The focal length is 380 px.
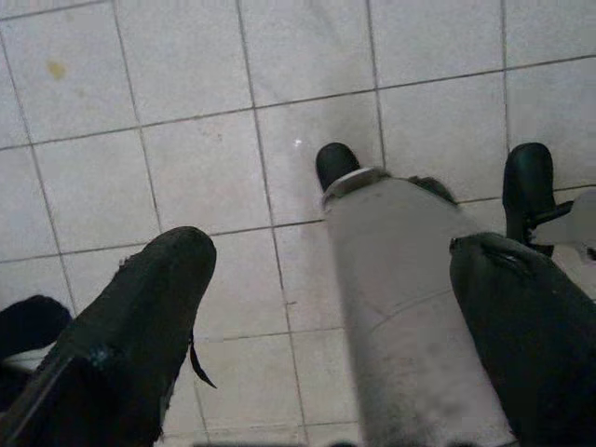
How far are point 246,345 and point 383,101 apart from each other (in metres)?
0.484

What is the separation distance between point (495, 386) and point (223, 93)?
593 millimetres

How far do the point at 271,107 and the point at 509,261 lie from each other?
0.557m

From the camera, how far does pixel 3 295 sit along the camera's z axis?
27.92 inches

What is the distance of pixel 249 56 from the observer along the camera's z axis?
57.9 cm

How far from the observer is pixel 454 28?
1.801 ft

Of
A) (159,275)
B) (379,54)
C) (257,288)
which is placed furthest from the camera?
(257,288)

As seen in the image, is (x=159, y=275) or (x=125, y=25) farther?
(x=125, y=25)

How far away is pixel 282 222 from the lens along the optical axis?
2.075 ft

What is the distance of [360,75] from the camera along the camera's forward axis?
0.571 m

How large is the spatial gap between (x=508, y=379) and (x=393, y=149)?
54.7cm

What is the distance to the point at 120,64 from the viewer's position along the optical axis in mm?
592

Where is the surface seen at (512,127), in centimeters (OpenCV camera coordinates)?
(32.3, -15.2, 56.9)

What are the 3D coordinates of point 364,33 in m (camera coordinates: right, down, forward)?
(0.096, -0.288, 0.558)

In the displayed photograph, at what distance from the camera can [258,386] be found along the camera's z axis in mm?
711

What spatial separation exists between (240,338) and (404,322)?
0.627 meters

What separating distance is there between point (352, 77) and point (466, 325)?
1.771 feet

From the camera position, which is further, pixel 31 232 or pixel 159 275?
pixel 31 232

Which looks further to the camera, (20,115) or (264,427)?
(264,427)

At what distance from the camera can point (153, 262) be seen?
77mm

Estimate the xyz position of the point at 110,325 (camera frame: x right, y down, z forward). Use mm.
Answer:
(-31, 16, 61)

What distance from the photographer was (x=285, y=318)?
67.7cm

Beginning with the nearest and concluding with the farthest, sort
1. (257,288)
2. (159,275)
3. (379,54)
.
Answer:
(159,275) → (379,54) → (257,288)
